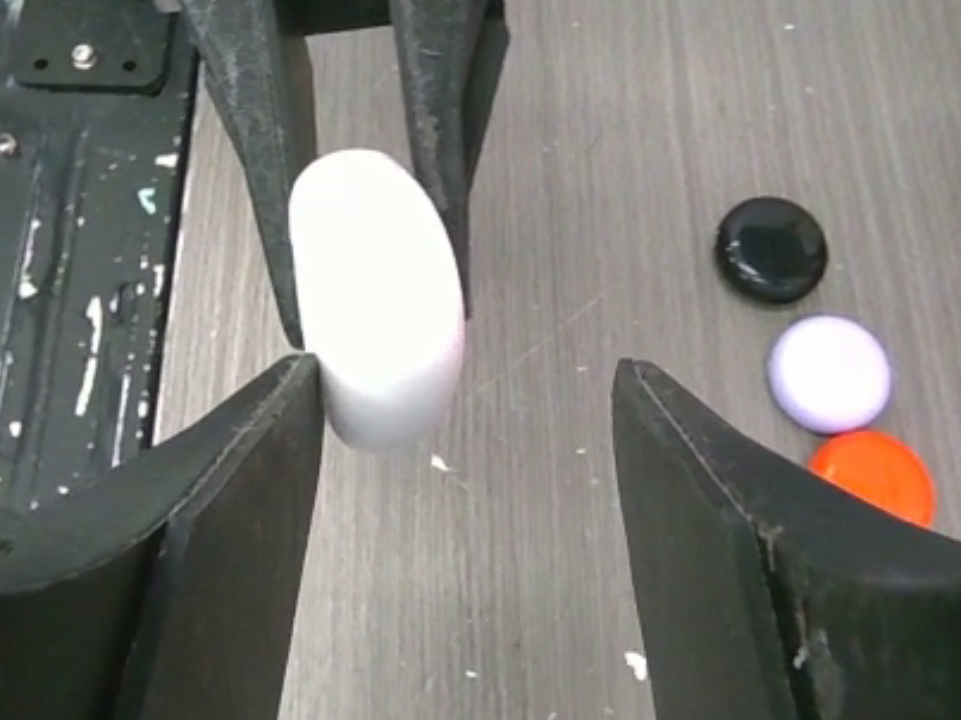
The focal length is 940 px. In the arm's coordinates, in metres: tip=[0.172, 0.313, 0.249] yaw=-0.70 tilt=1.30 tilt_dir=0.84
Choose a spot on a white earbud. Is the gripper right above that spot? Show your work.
White earbud: at (375, 261)
Spot straight below the gripper: (420, 558)
Error right in the image ≈ -0.014 m
Error up in the image ≈ 0.014 m
Image right, in the arm's axes = (cos(yaw), sin(yaw)) = (cos(-0.70), sin(-0.70)) = (0.765, -0.644)
Image up, in the arm's axes = (-sin(yaw), cos(yaw)) = (0.644, 0.765)
Move = error right · image right + error up · image up = -0.014 · (0.765, -0.644) + 0.014 · (0.644, 0.765) = (-0.002, 0.020) m
Target = tip + move = (0.172, 0.313) + (-0.002, 0.020) = (0.170, 0.333) m
Length of the move = √((-0.002)² + 0.020²) = 0.02010 m
Lined up (within 0.02 m)? 0.02010 ≥ 0.02, so no
